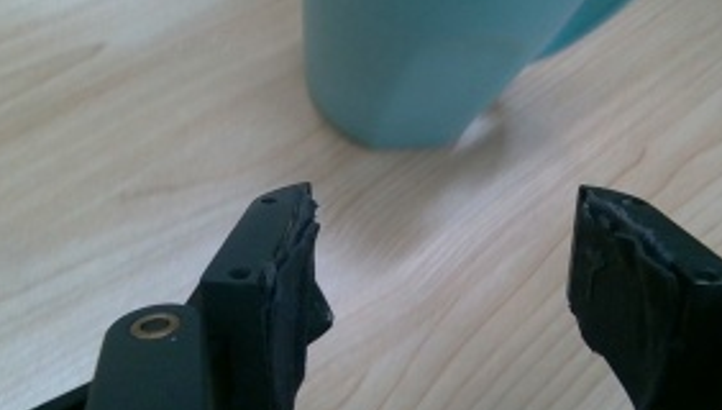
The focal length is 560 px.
how much further back is point (659, 70) compared to point (482, 390)
Report lengths in cm. Reply in plain English.
Around 7.4 cm, I think.
Is the separation between point (416, 398) and the camera under 10 cm?
No.
Straight-line distance, point (326, 129) to point (78, 213)? Report lengths in cm. Reply in plain English.
I get 9.0 cm.
Between point (620, 26) and point (165, 244), what's closest to the camera? Reply in plain English.
Point (165, 244), it seems.
Is point (326, 129) further away from the camera than point (78, 213)?
Yes.
what is distance between point (416, 398) and point (165, 244)
Report lengths in cm. Reply in plain English.
Around 9.7 cm.
